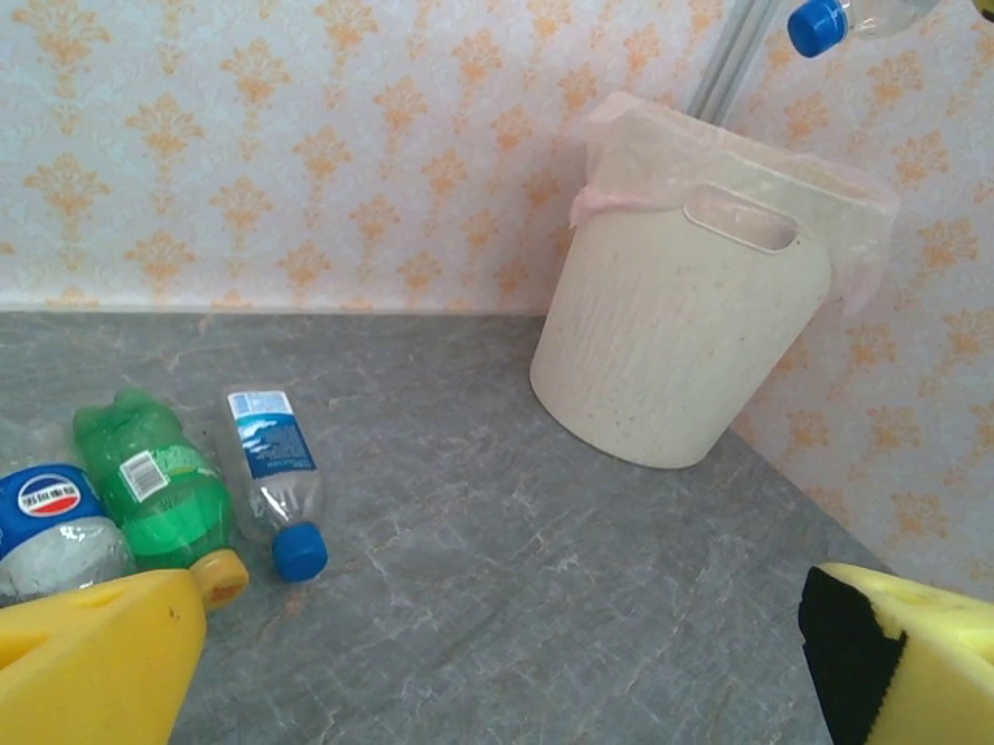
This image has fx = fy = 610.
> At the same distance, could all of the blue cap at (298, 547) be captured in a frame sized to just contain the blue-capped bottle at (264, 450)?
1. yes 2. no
1. yes
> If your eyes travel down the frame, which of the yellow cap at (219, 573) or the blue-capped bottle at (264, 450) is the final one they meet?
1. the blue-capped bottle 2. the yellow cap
2. the yellow cap
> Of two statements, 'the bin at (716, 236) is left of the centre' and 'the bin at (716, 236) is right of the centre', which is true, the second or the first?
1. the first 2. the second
2. the second
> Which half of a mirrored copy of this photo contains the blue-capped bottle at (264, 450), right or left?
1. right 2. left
1. right
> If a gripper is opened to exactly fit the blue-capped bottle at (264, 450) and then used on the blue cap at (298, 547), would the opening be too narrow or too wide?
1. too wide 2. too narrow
1. too wide
